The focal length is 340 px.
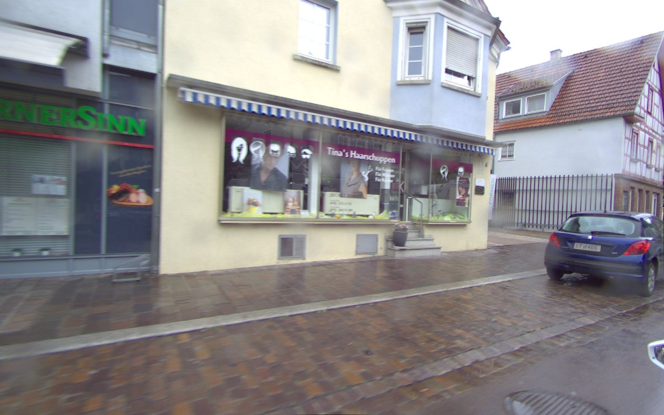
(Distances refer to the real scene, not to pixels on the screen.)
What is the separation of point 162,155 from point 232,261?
237cm

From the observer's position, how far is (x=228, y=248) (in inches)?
271

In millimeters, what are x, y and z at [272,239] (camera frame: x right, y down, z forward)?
(-1338, 623, 7373)

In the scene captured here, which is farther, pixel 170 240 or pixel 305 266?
pixel 305 266

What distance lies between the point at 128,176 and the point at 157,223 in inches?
38.3

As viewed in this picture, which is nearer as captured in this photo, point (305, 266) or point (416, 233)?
point (305, 266)

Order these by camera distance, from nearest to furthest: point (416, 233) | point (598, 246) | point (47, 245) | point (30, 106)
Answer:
point (30, 106), point (47, 245), point (598, 246), point (416, 233)

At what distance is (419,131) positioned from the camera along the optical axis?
29.2ft

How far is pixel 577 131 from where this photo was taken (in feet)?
58.2

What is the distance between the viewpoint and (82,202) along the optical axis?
594 cm

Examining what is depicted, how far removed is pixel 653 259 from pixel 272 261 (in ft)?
23.1

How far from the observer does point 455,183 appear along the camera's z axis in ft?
33.3

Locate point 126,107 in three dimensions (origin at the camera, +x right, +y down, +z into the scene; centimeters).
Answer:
(-375, -178, 613)

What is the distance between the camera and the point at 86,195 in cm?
592

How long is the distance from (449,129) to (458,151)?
72.3 inches

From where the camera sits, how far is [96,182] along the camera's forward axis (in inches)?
236

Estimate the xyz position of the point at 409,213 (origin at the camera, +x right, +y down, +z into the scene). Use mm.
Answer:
(2252, 91, 10149)

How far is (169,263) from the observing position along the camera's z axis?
6327 millimetres

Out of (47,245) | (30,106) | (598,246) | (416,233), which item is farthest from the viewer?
(416,233)

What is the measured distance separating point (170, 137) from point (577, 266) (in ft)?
27.1

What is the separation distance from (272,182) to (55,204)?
375 centimetres

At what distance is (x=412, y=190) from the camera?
10.4m
